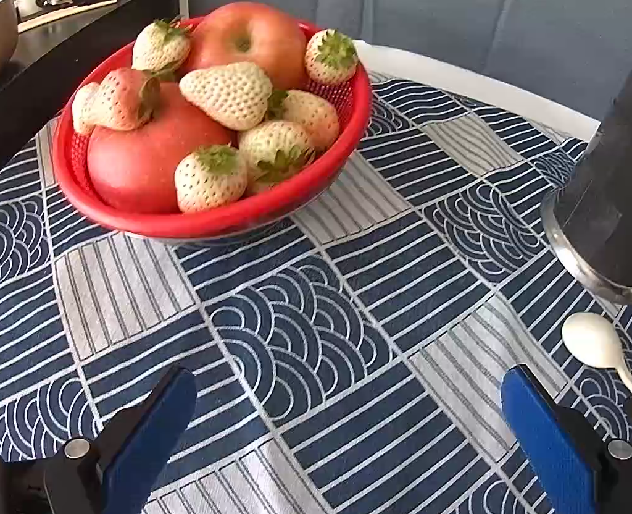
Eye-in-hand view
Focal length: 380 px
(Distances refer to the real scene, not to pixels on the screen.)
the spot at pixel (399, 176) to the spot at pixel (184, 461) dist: 8.8 in.
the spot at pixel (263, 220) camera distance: 6.3 in.
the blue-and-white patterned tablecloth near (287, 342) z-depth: 7.1 in.
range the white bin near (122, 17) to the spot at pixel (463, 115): Not found.
